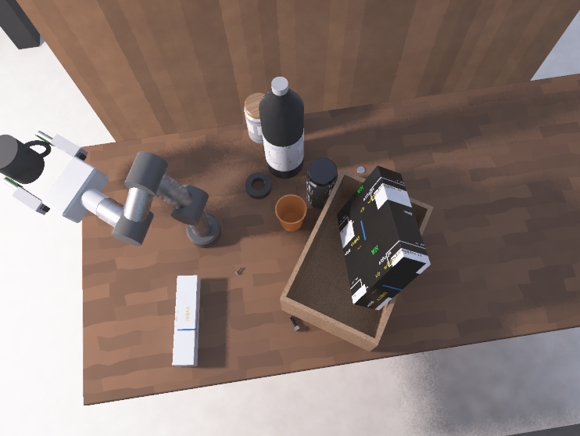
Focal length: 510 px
Relative to the camera, is the bottle at pixel (283, 129) farther off than the cup at pixel (291, 211)? -> no
Check whether the distance from the camera to the box at pixel (187, 321) exceeds 2000 mm. -> no
Depth-wise, the spot at pixel (381, 251) or the spot at pixel (1, 368): which comes first? -> the spot at pixel (381, 251)
What distance separates the spot at pixel (351, 287) from the camera? -> 967 mm
I'd like the distance from the camera to the spot at pixel (452, 306). -> 1071 mm
Camera-to-spot at pixel (376, 321) range? -> 1061 mm
